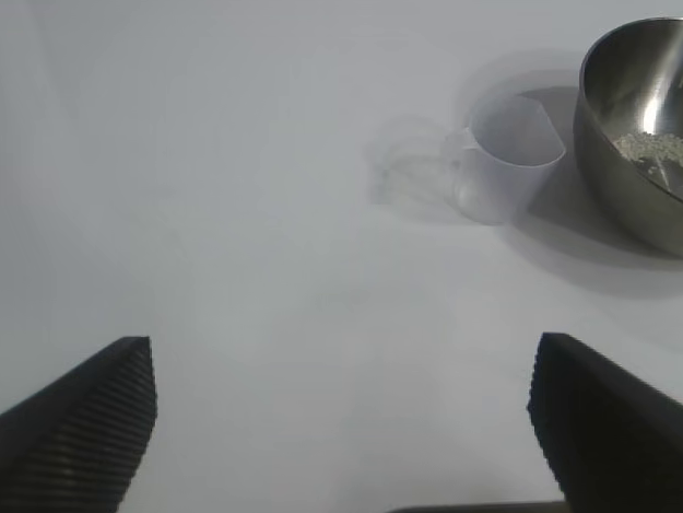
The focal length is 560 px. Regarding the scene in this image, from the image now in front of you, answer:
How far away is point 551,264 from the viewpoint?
42.7 cm

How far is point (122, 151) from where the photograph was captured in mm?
467

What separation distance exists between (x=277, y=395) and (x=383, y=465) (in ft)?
0.258

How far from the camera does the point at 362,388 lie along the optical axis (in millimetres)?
371

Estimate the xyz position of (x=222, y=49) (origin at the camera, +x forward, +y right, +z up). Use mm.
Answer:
(536, -113, 197)

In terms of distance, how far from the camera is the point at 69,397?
0.094 m

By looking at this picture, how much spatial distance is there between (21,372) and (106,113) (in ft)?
0.761

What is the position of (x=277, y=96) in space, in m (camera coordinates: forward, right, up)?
(0.508, -0.058, 0.144)

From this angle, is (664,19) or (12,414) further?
(664,19)

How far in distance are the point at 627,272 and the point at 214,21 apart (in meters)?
0.439

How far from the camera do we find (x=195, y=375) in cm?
36.9

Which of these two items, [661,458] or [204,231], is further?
[204,231]

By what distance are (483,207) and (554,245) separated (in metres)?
0.064

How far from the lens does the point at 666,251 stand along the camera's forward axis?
0.423 m

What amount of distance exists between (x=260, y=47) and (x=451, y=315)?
32.0cm

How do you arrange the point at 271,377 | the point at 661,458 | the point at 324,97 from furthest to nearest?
the point at 324,97 → the point at 271,377 → the point at 661,458

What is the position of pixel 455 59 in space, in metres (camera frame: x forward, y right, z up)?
(0.546, 0.111, 0.192)

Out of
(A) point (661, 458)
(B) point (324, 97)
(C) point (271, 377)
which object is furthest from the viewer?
(B) point (324, 97)

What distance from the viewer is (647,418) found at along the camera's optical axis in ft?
0.279

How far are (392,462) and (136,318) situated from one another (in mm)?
194

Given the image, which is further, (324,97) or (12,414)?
(324,97)

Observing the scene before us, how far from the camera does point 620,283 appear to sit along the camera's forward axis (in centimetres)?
41.6

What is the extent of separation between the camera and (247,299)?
0.401m
